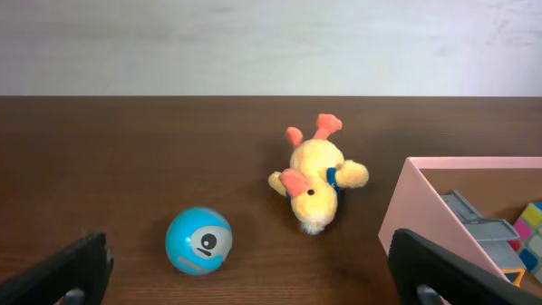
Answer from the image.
On the horizontal interval spanning the centers of the blue ball and the yellow plush duck, which end, left or right, is the blue ball at? -> left
Which side of the photo, bottom or top, should a crop start from so that the blue ball disappears before the yellow plush duck? -> bottom
Is the gripper's horizontal pixel coordinate larger or smaller than the blue ball's, when x is measured from the right edge of the camera image? -> smaller
If the robot collected items in top-down order as shown in the photo, which of the yellow plush duck or the blue ball would be collected later? -> the blue ball
